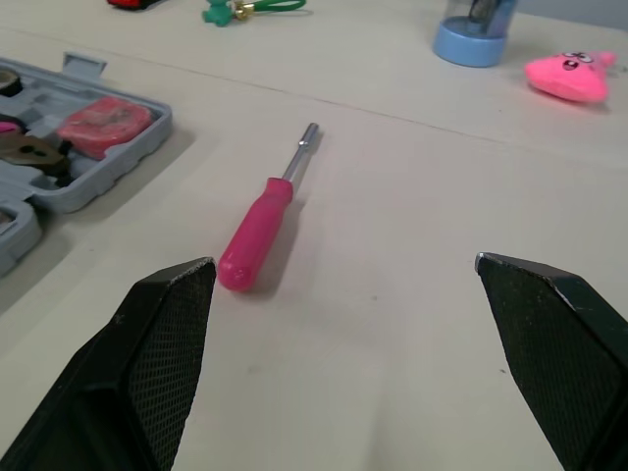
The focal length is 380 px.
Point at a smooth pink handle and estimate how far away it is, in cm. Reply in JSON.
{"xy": [240, 262], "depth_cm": 19.6}
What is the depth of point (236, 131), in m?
0.305
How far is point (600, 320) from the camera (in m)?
0.064
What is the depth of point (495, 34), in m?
0.422
